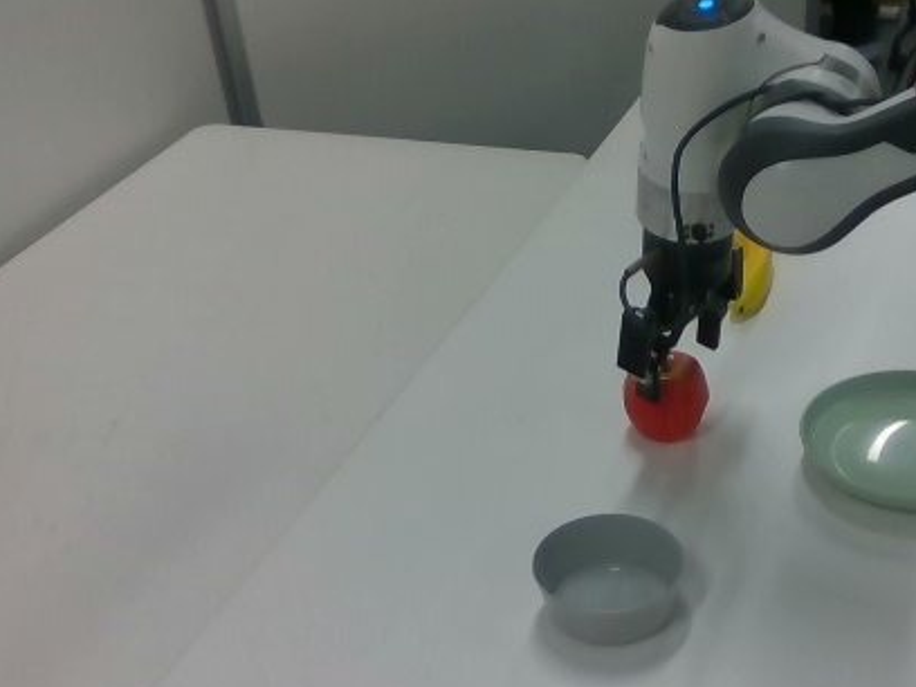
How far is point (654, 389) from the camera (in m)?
1.191
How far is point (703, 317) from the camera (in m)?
1.238
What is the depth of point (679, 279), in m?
1.116
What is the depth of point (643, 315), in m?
1.124
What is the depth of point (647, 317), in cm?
112.1
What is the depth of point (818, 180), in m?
0.919
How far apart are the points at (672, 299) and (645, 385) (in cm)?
8.6
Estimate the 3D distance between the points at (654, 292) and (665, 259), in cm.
3.9
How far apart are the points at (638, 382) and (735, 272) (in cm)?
13.0
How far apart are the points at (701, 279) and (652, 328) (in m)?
0.057
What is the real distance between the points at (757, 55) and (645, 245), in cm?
19.6
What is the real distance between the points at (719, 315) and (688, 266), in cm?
13.2
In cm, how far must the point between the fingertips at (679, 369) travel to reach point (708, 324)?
5.0
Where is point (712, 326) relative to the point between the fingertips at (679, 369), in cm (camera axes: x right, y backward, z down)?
3.1, -0.5, -3.9
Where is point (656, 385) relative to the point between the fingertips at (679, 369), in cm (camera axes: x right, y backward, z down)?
-2.3, 4.5, 1.7
